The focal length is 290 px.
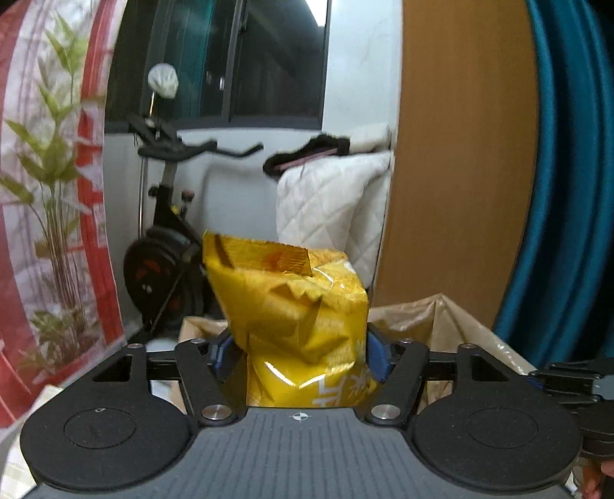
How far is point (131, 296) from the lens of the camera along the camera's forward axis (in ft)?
4.05

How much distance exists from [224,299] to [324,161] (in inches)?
28.12

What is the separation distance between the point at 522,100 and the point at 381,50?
2.537 ft

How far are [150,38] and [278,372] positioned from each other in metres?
1.96

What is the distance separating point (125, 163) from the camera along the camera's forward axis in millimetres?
1194

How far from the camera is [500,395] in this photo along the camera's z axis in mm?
57

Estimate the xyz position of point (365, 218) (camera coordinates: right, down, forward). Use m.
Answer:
(0.162, -0.104, 0.728)

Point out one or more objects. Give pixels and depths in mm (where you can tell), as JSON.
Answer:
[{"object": "crinkled yellow snack bag", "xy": [291, 307], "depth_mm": 105}, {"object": "teal curtain", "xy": [568, 192]}]

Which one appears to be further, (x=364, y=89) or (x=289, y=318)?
(x=364, y=89)

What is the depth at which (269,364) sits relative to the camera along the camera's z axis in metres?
0.11

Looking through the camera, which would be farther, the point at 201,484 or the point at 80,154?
the point at 80,154

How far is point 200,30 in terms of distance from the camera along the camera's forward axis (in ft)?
4.03

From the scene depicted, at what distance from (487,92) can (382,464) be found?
0.63 meters

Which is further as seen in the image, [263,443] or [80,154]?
[80,154]

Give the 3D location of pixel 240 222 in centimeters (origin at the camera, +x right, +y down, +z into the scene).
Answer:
(-28.4, -16.2, 129.0)

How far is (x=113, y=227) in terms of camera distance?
3.922 ft

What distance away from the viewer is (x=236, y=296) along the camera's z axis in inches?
4.14

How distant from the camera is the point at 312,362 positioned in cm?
10.7
